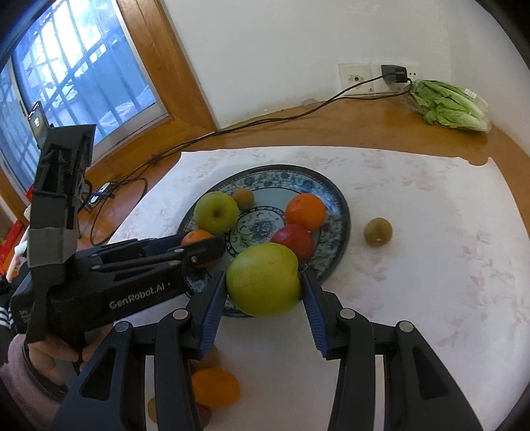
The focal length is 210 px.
Q: Two claims: the green apple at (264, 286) is to the left of the small brown fruit at (378, 231), or the green apple is to the right of the small brown fruit at (378, 231), from the camera's view. Which direction appears in the false claim: right or left?
A: right
Q: The arm nudges the small brown fruit at (378, 231) directly toward the green apple. In which image direction does the small brown fruit at (378, 231) move, left or right?
A: left
